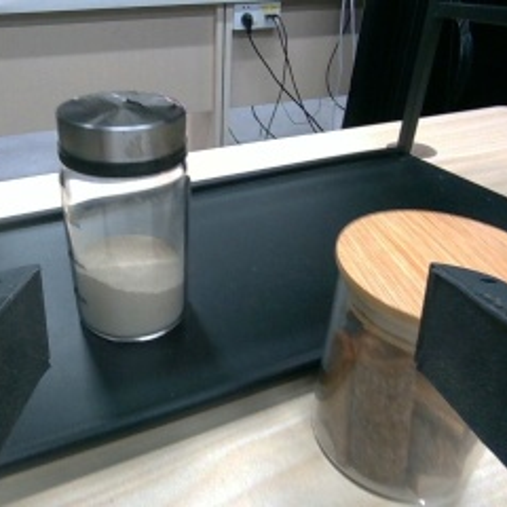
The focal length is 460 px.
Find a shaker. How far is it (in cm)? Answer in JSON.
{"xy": [123, 129], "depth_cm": 17.0}
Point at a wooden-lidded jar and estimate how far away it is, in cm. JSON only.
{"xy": [396, 440], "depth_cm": 15.5}
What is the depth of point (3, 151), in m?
2.336
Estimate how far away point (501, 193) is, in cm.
38.7
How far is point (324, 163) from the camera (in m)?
0.402
